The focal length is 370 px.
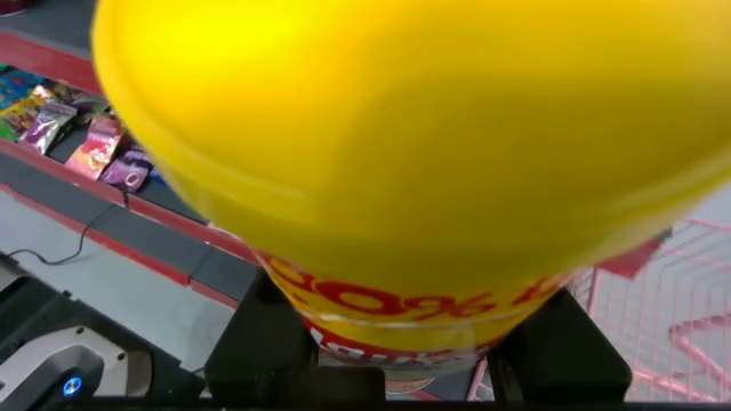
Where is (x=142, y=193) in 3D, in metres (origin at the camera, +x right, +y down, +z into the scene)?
(-0.499, -0.025, 0.867)

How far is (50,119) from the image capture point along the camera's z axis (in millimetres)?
976

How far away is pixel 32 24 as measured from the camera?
1.669ft

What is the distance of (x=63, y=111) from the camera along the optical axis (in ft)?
3.29

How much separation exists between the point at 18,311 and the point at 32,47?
0.32 meters

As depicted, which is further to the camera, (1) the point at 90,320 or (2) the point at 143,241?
(2) the point at 143,241

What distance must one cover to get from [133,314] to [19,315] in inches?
36.13

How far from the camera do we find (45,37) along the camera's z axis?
487mm

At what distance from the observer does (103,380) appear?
37.9cm

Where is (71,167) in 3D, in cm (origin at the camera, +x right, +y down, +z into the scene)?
(-69.0, -8.9, 90.9)

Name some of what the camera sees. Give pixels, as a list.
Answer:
- can [411,148]

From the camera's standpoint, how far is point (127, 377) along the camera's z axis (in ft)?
1.23

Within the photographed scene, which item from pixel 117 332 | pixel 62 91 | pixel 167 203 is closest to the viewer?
pixel 117 332

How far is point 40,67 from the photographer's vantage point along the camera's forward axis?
49.0cm

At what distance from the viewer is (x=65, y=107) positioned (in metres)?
1.01

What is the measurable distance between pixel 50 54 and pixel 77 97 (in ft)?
2.31

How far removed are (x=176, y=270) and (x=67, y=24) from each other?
86.2 cm

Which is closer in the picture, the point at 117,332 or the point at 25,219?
the point at 117,332
